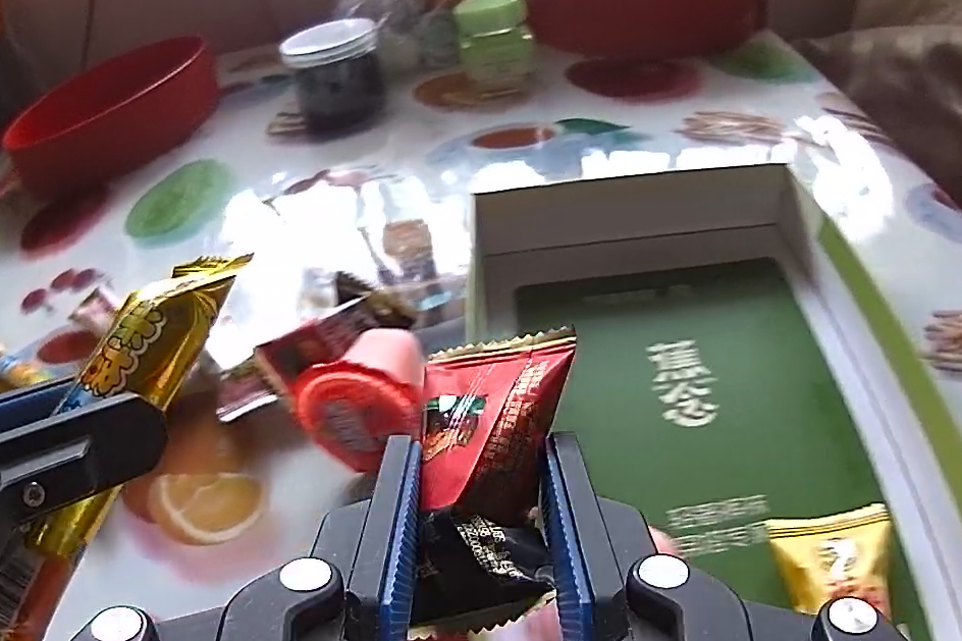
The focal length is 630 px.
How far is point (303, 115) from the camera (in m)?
0.444
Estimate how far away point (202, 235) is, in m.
0.350
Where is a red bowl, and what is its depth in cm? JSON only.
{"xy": [128, 109], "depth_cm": 41.9}
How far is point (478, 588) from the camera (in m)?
0.095
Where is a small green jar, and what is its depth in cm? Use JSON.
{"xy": [496, 40], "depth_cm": 41.3}
